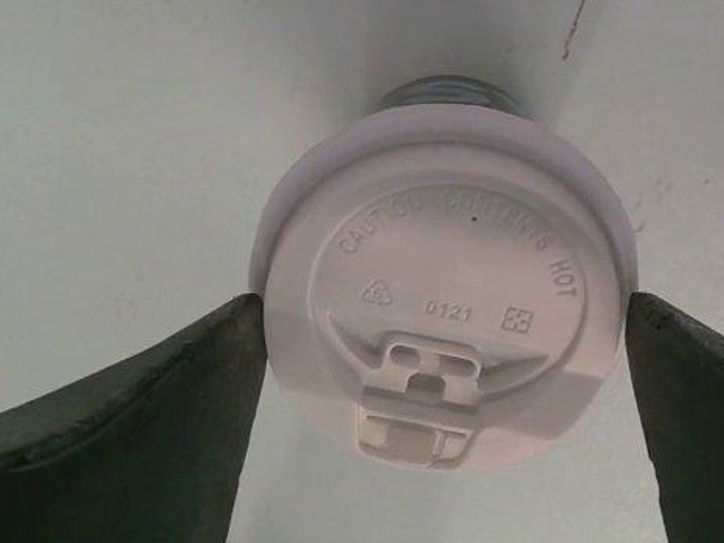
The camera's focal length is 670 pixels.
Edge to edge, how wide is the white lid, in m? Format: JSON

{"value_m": 0.081}

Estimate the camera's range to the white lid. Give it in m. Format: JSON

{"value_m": 0.141}

